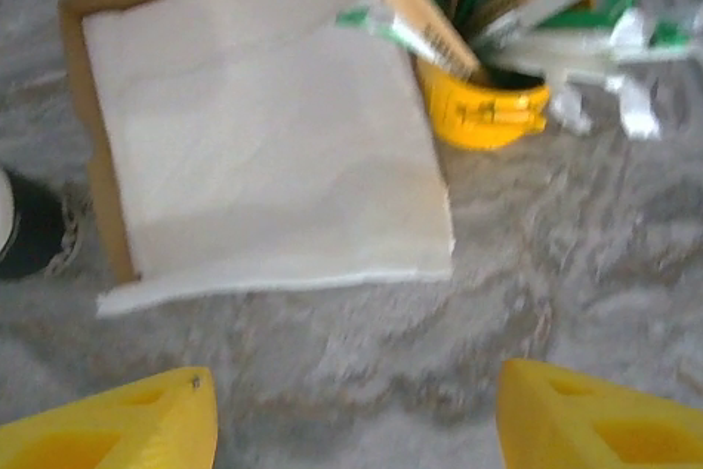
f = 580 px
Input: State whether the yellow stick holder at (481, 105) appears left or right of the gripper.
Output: right
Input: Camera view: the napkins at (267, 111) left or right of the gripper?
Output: left
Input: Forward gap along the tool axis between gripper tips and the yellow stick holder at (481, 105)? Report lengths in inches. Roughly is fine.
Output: 9in
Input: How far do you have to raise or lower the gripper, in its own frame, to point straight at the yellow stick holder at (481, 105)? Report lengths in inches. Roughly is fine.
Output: down: 1in
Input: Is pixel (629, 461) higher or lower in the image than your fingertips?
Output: lower
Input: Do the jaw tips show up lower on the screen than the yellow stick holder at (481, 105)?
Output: yes
